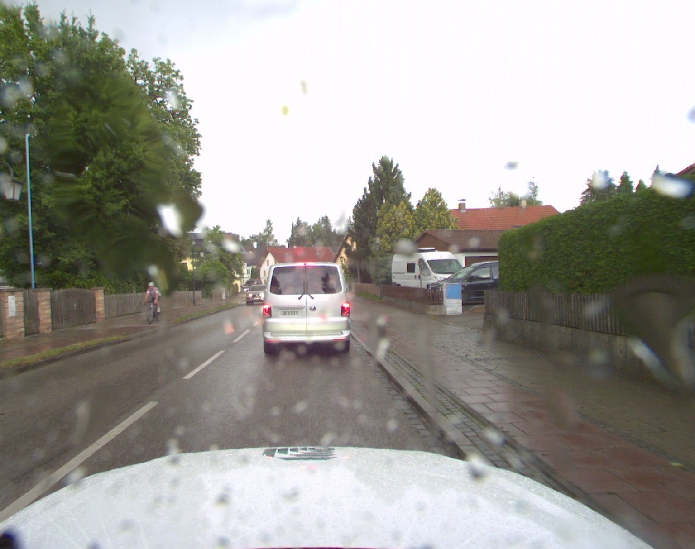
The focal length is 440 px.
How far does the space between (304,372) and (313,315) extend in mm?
1128

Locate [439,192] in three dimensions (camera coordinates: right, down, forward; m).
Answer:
(6.39, -5.87, 33.24)

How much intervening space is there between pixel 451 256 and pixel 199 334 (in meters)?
14.5

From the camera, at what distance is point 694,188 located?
5669mm

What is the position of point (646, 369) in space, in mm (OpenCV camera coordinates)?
(3882, 1251, 6357)

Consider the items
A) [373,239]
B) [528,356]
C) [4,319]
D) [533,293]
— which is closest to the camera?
[528,356]

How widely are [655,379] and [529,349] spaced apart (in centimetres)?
288

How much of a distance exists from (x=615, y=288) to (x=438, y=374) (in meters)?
2.88

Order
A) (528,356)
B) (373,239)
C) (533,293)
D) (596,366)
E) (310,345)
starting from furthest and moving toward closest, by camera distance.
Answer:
(373,239) → (533,293) → (310,345) → (528,356) → (596,366)

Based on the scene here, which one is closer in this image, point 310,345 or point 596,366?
point 596,366

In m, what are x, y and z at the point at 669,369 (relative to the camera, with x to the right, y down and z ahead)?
(3.93, 1.17, 6.00)

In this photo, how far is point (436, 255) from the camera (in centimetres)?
2337

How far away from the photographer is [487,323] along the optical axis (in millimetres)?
11580

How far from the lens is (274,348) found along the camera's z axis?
861cm

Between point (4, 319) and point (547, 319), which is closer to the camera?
point (547, 319)

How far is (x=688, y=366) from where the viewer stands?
5702 millimetres

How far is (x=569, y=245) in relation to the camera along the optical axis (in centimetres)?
808

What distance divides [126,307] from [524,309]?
675 inches

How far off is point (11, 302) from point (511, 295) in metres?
13.0

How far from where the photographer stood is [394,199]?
33.3 m

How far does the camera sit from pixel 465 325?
1403 centimetres

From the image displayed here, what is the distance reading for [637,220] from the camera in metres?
6.52

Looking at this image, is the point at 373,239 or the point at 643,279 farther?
the point at 373,239
